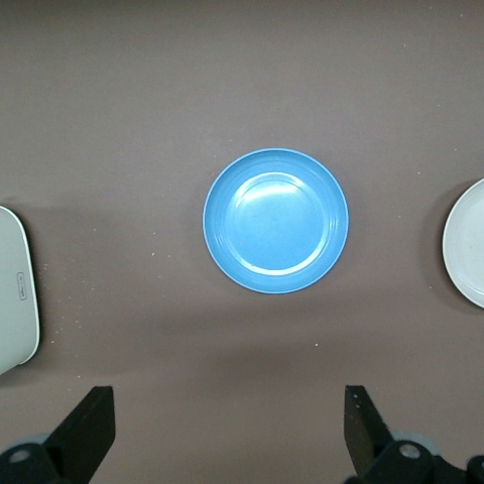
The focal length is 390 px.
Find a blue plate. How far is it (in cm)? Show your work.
Position in the image: (275, 216)
Edges: (224, 272), (327, 169)
Apparent size = √((327 − 224)² + (272 − 169)²) = 146 px
True size ≈ 19.8 cm
Distance = focal length × true size / apparent size = 390 × 19.8 / 146 = 52.9 cm
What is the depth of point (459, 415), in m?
0.575
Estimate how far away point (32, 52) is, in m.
0.542
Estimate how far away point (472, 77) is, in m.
0.542
